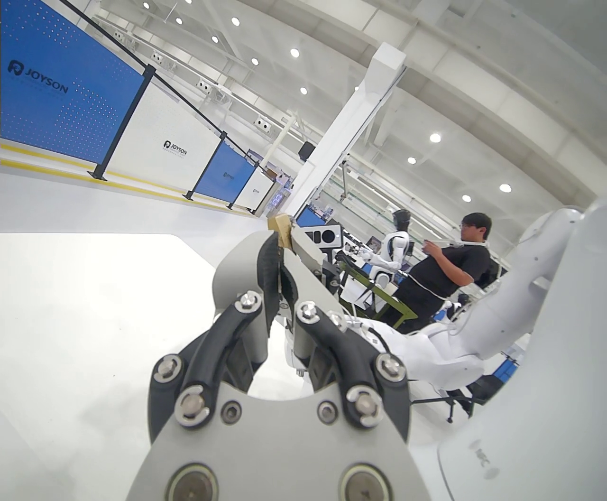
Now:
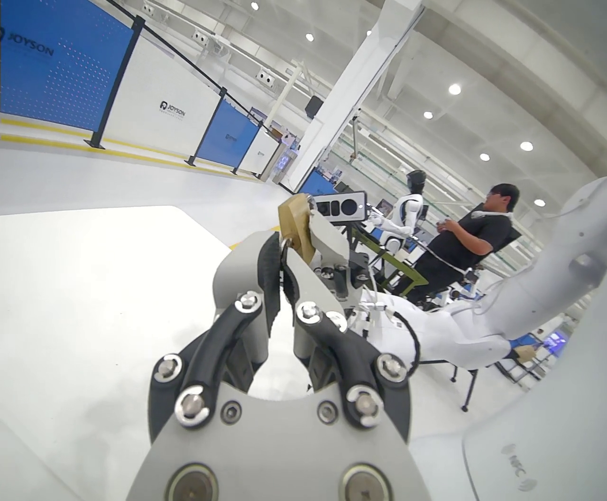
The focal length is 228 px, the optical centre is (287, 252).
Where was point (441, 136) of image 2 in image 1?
[424, 179]
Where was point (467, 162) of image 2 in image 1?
[451, 202]
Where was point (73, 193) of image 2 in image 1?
[72, 220]
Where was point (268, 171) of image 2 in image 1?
[262, 207]
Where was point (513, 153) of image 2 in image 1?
[493, 194]
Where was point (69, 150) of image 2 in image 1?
[72, 180]
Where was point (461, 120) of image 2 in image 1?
[441, 165]
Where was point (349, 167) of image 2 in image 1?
[339, 206]
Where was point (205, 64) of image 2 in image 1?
[207, 109]
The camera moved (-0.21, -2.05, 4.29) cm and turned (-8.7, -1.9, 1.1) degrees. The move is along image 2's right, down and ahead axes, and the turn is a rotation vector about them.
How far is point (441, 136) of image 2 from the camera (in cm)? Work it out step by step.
Same point in image 1: (424, 179)
Lens distortion: too large to triangulate
Depth ≈ 505.2 cm
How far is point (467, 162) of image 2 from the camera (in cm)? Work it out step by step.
Same point in image 1: (451, 202)
Lens distortion: too large to triangulate
Depth ≈ 516.0 cm
